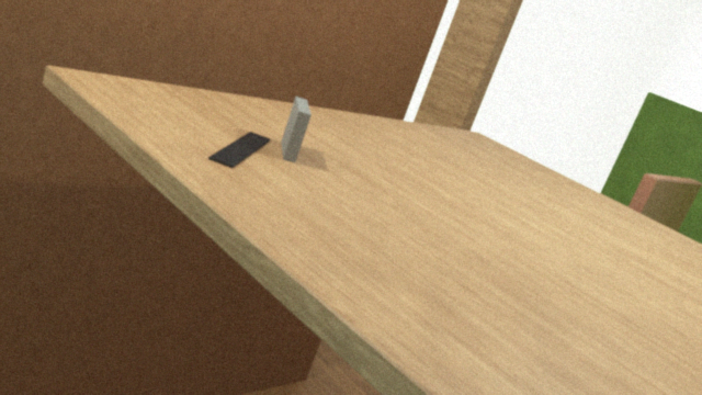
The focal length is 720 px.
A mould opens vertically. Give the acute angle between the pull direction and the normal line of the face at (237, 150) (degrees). 0 degrees
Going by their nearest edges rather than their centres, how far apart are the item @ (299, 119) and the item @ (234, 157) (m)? 0.016 m
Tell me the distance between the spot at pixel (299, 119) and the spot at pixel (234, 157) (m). 0.109 m
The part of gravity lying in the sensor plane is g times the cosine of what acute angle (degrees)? 17 degrees
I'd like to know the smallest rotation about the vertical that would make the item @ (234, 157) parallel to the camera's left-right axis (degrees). 81 degrees
